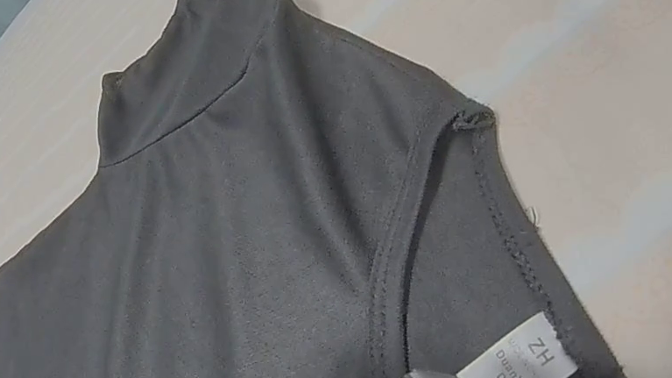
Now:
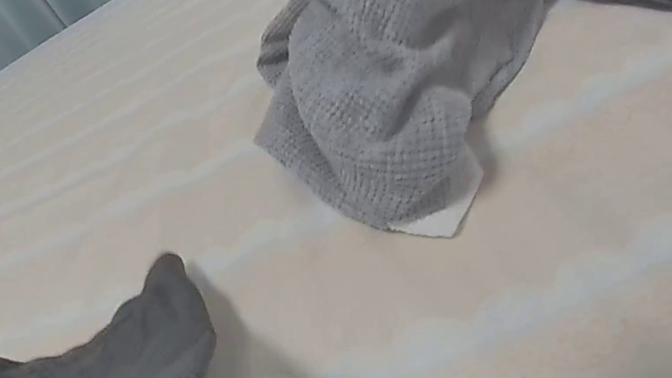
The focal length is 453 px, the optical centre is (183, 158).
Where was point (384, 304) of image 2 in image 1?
out of view
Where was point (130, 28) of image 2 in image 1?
out of view
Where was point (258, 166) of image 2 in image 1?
out of view
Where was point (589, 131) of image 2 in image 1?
out of view
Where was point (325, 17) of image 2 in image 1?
out of view
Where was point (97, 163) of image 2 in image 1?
out of view
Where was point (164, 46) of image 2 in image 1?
out of view
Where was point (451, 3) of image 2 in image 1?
out of view
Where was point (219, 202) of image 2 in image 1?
out of view
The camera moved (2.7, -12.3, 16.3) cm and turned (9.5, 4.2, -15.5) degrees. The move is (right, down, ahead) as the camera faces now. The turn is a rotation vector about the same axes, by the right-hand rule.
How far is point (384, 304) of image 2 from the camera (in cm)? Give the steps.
Same point in image 1: out of view, so can't triangulate
Depth ≈ 14.8 cm
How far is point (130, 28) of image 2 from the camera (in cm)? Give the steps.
Same point in image 1: out of view, so can't triangulate
Depth ≈ 70.8 cm
